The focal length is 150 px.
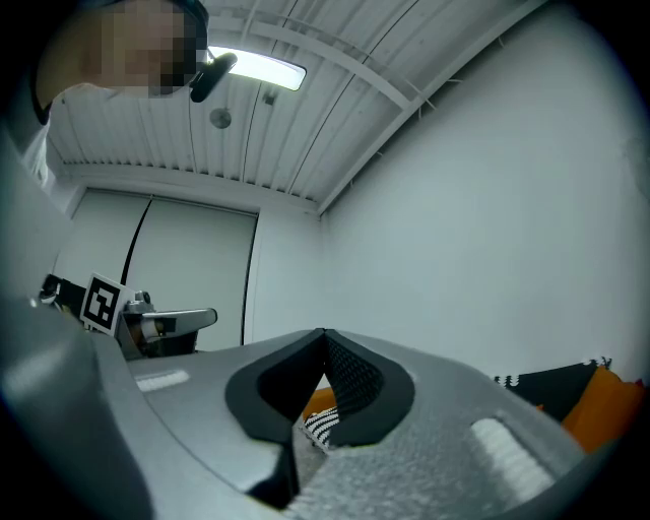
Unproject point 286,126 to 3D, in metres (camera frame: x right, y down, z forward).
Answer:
(-0.410, -1.336, 1.266)

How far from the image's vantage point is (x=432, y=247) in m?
0.941

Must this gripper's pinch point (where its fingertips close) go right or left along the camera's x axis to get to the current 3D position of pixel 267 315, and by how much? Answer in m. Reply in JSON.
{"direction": "left", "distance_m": 0.673}

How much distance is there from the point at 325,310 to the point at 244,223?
164.5 cm

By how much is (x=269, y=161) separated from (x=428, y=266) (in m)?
2.004

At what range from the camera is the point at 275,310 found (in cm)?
169.0

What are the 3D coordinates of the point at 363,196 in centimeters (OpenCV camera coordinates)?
(41.1, -69.0, 166.1)

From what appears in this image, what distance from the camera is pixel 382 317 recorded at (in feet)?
3.988

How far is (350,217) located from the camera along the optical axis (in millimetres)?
1810

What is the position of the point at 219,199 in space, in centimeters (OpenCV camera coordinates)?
(-143.6, -77.0, 174.6)

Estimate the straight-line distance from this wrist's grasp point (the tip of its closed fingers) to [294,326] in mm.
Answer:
1831

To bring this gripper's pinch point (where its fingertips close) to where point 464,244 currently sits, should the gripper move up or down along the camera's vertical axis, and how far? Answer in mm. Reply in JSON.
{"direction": "up", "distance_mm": 130}

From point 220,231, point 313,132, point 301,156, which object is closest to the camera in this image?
point 313,132

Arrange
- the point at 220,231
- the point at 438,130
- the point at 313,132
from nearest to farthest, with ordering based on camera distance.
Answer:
1. the point at 438,130
2. the point at 313,132
3. the point at 220,231

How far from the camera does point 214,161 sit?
1.508 meters

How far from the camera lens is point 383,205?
1387 mm

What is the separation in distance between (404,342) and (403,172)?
1430mm

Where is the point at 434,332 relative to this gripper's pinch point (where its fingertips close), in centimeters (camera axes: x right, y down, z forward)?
(70.0, 43.7, 71.1)

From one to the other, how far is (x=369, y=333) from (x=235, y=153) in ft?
8.044

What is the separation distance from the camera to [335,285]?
1874 mm

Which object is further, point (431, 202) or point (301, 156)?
point (301, 156)

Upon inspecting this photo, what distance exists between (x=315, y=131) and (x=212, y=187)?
151.0 centimetres

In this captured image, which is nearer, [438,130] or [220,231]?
[438,130]

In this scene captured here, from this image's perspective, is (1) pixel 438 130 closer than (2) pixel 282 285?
Yes

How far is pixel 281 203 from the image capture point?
83.24 inches

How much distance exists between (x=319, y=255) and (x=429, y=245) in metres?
1.476

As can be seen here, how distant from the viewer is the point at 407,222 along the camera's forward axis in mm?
1140
